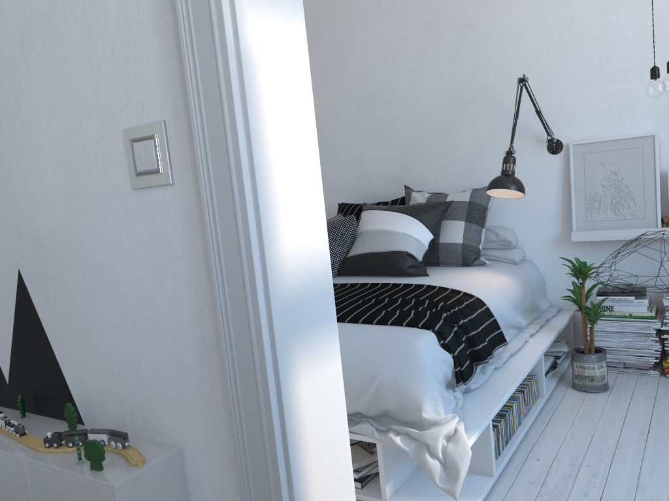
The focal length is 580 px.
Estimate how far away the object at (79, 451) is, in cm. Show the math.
Endpoints: (76, 435), (81, 464)
True size ≈ 6.4 cm
Size in pixels = sqrt((81 - 76)^2 + (464 - 435)^2) = 29 px
Distance = focal length * true size / size in pixels = 580 * 6.4 / 29 = 128.0 cm
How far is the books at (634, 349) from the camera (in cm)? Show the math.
Endpoints: (599, 346), (661, 348)
True size ≈ 34.9 cm
Size in pixels = sqrt((661 - 599)^2 + (348 - 346)^2) = 62 px
Distance = focal length * true size / size in pixels = 580 * 34.9 / 62 = 326.5 cm
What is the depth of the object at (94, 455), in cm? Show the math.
Endpoints: (95, 439), (95, 470)
True size ≈ 6.6 cm
Size in pixels = 470 - 439 = 31 px
Distance = focal length * true size / size in pixels = 580 * 6.6 / 31 = 123.5 cm
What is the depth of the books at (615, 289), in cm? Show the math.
Endpoints: (598, 288), (633, 288)
True size ≈ 19.3 cm
Size in pixels = 633 - 598 = 35 px
Distance = focal length * true size / size in pixels = 580 * 19.3 / 35 = 319.8 cm
